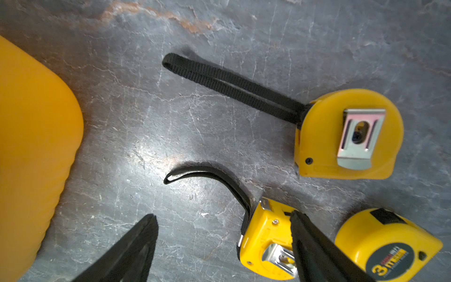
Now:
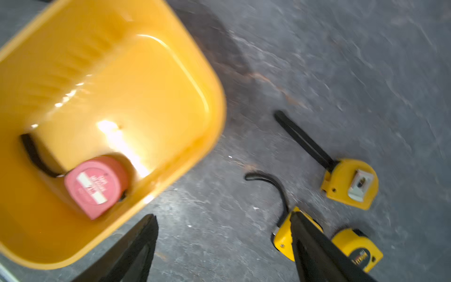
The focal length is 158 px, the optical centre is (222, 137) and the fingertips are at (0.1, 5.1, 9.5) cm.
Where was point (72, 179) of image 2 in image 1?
out of view
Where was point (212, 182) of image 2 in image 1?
[130, 195]
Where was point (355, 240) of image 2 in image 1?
[378, 232]
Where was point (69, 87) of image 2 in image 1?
out of view
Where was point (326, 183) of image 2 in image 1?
[297, 150]
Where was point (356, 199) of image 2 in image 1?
[356, 166]
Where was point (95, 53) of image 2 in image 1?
out of view
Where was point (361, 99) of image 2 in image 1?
out of view
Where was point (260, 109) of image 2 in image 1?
[149, 64]
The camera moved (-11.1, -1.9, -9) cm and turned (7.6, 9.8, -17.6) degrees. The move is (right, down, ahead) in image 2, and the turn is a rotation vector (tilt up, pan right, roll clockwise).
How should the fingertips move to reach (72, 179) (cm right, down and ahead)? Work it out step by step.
Same point in image 1: out of view, so can't triangulate
Depth by eye: about 18.2 cm
Right of the camera: about -17.3 cm
Down from the camera: about 4.6 cm
Offset = (right, down, depth) - fingertips = (-17.3, 4.6, 18.2) - (0.1, 5.1, 9.5) = (-17.4, -0.5, 8.7) cm
If I closed now, would that point be between the fingertips? no
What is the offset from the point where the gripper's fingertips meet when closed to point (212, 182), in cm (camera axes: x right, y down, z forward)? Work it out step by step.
Same point in image 1: (130, 195)
Lens distortion: small
With the camera's turn undone = (130, 195) rotated by (-7.6, -9.8, 17.6) degrees = (63, 188)
Parallax in x = 63 - 212 = -149 px
Pixels from centre = 63 - 222 = -159 px
Depth = (focal length * move right - pixels from centre * move ahead) / parallax = (158 * (-11.1) - (-159) * (-9)) / (-149) = (-1753.8 - 1431) / (-149) = -3184.8 / (-149) = 21.4 cm
Right of the camera: about -1.3 cm
Down from the camera: about 5.6 cm
Offset = (right, down, depth) - fingertips = (-1.3, 5.6, 21.4) - (0.1, 5.1, 9.5) = (-1.4, 0.5, 11.9) cm
If I closed now, would that point be between the fingertips? no
